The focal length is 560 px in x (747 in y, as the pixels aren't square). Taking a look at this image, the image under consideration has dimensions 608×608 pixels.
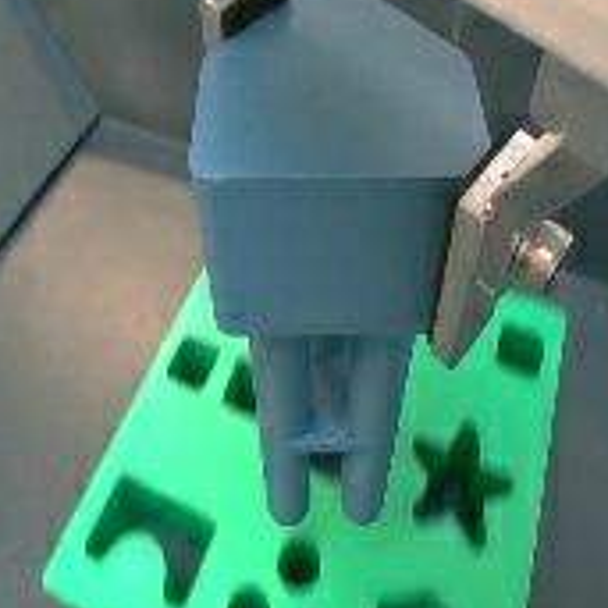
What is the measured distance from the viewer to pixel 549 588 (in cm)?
30.7

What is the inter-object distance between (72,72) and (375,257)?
19.14 inches

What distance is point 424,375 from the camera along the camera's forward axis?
1.060 feet

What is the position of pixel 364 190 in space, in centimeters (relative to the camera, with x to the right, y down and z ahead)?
(1.4, -1.9, 12.4)

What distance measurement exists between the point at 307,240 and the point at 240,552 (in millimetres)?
183

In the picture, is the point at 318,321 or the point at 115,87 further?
the point at 115,87

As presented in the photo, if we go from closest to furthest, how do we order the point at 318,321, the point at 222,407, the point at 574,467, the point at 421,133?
the point at 421,133, the point at 318,321, the point at 222,407, the point at 574,467

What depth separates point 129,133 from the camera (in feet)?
1.74

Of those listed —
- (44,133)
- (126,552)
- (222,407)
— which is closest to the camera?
(126,552)

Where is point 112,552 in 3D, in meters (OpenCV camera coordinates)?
(-0.098, 0.096, 0.281)

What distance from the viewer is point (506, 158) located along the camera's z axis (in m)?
0.11

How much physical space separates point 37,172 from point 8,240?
0.182 feet

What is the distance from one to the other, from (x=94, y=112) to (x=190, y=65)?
0.402 feet

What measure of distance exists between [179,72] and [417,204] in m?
0.41

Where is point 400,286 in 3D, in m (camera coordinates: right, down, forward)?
(0.024, -0.003, 0.140)

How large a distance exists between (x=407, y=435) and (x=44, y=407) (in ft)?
0.82

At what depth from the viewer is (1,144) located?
0.48 m

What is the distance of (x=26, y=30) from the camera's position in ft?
1.68

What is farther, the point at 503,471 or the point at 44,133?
the point at 44,133

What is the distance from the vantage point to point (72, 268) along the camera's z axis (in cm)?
44.7

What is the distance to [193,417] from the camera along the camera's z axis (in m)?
0.32

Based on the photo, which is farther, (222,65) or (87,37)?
(87,37)

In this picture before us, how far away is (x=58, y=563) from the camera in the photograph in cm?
28.0
